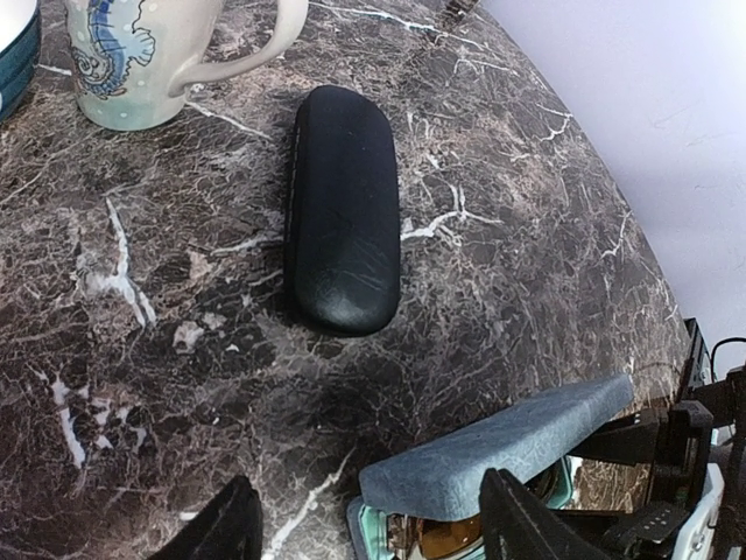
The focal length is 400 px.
- fingertip plane to the black oblong case at (343, 253): 11.3 cm
- gripper lateral delta to the black oblong case at (343, 253): 1.2 cm to the left
- Up/down (gripper camera) from the gripper axis to the black oblong case at (343, 253): up
